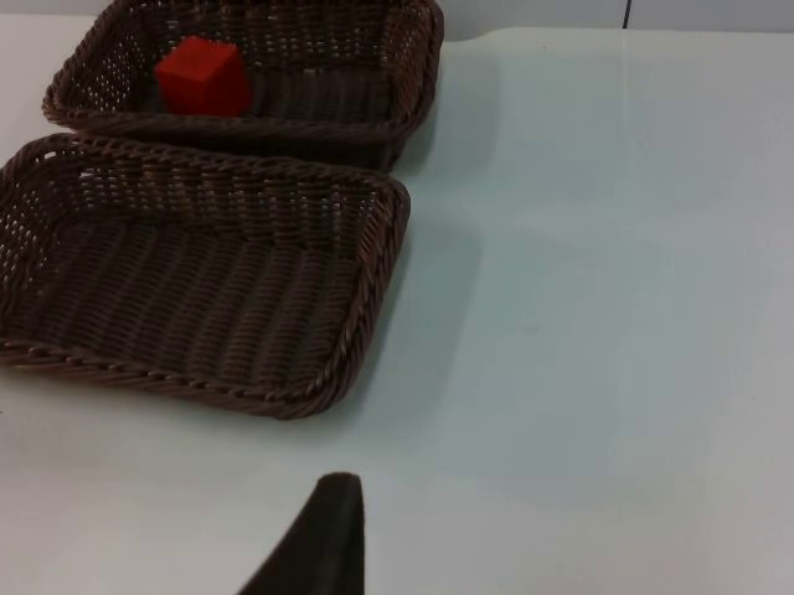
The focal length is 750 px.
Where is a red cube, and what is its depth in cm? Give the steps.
Location: (202, 77)
Edges: (155, 76), (246, 76)
Span in the image = 246 - 155 = 91 px
Actual span ~ 7.0 cm
Depth = focal length * actual span / span in the image = 750 * 7.0 / 91 = 57.7 cm
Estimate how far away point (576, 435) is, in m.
0.437
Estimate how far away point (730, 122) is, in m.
0.614
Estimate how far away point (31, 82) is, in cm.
71.8
